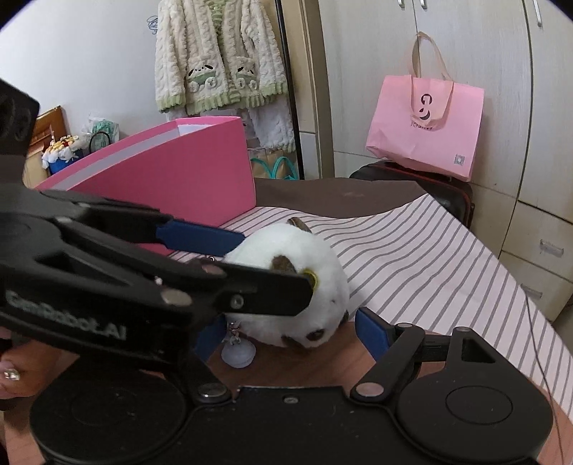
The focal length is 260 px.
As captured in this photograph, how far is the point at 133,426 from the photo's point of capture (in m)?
0.039

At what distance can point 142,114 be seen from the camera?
4.091ft

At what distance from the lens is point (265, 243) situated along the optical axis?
13.1 centimetres

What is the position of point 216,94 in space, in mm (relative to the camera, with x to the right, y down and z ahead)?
(-289, -620, 885)

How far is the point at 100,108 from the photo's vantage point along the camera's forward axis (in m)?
1.064

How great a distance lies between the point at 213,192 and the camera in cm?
26.8

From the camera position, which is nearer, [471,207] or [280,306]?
[280,306]

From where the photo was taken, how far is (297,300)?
0.367 feet

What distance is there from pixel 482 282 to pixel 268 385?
18.7 cm

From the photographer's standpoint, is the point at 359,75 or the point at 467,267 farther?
the point at 359,75

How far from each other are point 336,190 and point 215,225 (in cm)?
17.9

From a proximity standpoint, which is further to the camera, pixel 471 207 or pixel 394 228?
pixel 471 207

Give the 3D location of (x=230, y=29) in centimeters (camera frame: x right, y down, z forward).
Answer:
(-24.5, -91.6, 79.0)

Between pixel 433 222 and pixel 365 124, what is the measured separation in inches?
27.40

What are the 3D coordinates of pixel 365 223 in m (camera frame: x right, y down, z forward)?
(0.085, -0.033, 0.294)

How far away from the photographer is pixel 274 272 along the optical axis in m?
0.103

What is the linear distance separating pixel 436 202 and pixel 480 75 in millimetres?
564

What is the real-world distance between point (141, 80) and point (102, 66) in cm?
27.8

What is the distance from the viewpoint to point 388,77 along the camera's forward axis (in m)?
0.630

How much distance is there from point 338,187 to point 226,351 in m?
0.292

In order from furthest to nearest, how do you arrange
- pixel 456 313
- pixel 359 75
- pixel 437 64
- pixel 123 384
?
1. pixel 359 75
2. pixel 437 64
3. pixel 456 313
4. pixel 123 384

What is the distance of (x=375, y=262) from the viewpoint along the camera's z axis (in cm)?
21.7

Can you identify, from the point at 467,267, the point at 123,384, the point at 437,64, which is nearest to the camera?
the point at 123,384
